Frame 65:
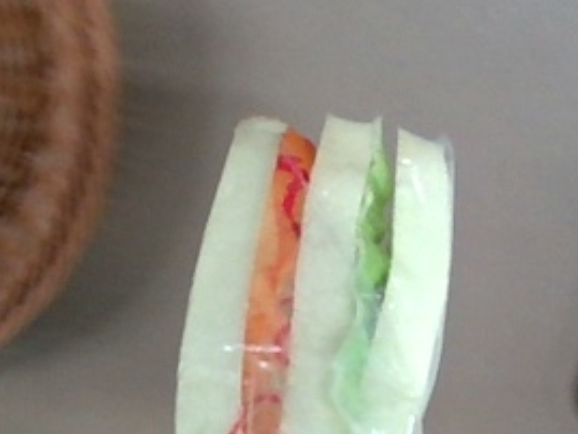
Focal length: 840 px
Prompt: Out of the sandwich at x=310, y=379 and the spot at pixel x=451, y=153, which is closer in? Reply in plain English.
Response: I'd say the sandwich at x=310, y=379.

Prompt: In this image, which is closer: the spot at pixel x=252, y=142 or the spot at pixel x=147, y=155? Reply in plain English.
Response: The spot at pixel x=252, y=142 is closer to the camera.

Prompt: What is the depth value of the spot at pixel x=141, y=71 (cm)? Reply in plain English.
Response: Roughly 38.4 centimeters from the viewpoint.

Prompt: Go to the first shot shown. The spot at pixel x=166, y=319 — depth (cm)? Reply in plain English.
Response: It's roughly 41.9 centimeters from the lens.

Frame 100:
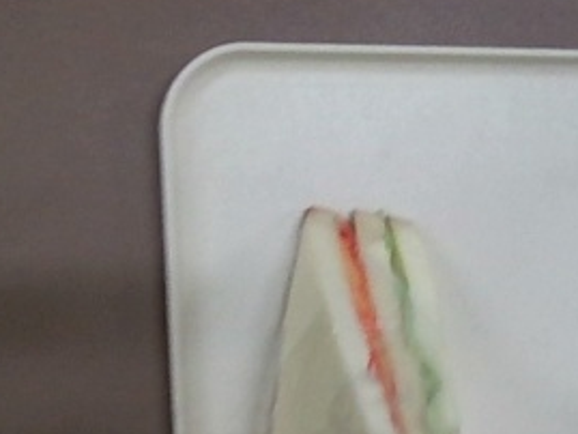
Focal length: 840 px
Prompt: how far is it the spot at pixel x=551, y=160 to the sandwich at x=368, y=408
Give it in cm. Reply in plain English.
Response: I get 14.0 centimeters.

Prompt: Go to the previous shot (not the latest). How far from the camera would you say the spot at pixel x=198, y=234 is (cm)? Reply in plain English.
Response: Approximately 40.5 centimeters.

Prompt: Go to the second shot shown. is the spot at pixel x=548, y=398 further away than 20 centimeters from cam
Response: Yes

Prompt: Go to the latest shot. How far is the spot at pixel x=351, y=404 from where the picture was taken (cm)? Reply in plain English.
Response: I'd say 30.9 centimeters.

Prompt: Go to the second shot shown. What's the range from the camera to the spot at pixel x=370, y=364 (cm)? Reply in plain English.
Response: 31.5 centimeters.

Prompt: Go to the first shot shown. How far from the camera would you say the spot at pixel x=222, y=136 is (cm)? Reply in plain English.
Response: It's roughly 39.2 centimeters from the lens.

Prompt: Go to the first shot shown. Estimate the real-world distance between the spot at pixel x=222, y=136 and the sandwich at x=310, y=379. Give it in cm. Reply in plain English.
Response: That's roughly 27.4 centimeters.

